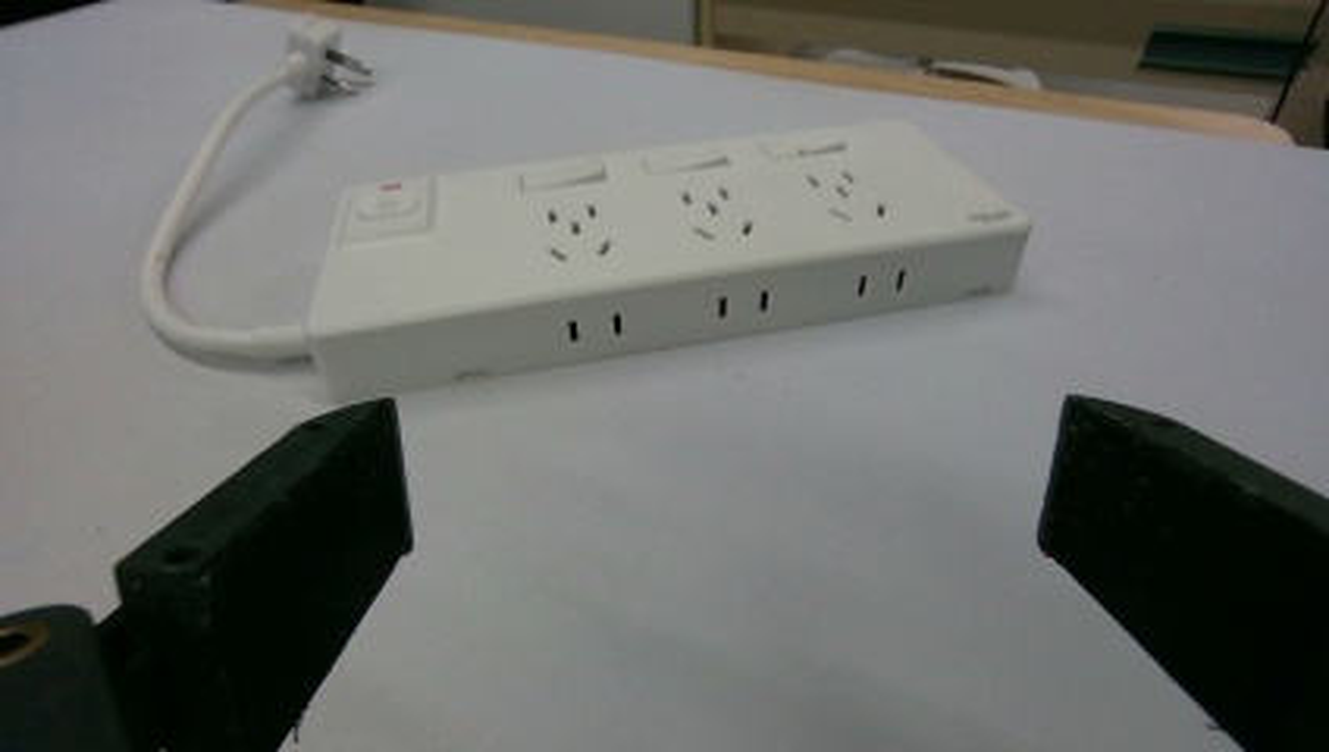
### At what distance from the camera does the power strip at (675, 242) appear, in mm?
204 millimetres, roughly.

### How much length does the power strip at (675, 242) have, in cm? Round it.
My estimate is 21 centimetres.

